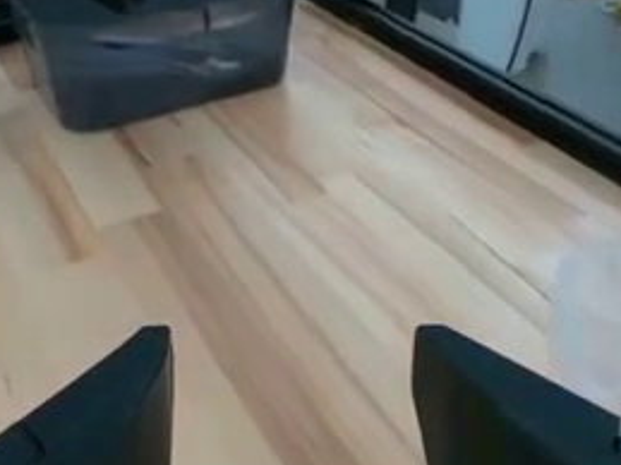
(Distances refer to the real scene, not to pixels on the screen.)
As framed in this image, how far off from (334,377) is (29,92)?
0.362 m

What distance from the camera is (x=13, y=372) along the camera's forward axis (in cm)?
35.0

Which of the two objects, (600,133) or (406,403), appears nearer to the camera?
(406,403)

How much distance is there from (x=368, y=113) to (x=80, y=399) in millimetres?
494

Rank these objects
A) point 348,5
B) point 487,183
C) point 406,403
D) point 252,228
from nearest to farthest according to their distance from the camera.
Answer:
point 406,403 → point 252,228 → point 487,183 → point 348,5

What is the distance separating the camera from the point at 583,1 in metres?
3.002

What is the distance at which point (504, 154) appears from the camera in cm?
51.7

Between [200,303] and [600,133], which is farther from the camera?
[600,133]

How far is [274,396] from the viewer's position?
345 mm

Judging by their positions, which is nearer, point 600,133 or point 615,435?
point 615,435

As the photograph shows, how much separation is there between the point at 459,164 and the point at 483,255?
0.306ft

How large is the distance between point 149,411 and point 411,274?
343mm

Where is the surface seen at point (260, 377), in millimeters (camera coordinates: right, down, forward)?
(-24, 66, 354)

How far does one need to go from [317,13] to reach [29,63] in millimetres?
268

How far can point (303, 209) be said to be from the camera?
1.516ft

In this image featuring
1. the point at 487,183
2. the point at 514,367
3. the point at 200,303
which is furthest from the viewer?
the point at 487,183

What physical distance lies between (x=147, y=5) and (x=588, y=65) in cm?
231.9

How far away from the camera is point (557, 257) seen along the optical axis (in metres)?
0.431

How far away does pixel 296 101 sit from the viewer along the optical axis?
57.0cm

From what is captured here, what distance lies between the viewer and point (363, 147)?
520 mm

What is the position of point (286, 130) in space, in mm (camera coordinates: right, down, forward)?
(-18, -70, 536)

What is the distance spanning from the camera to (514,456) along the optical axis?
8.3 cm

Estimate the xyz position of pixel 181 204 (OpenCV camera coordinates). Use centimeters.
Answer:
(-7.8, -1.7, 46.1)
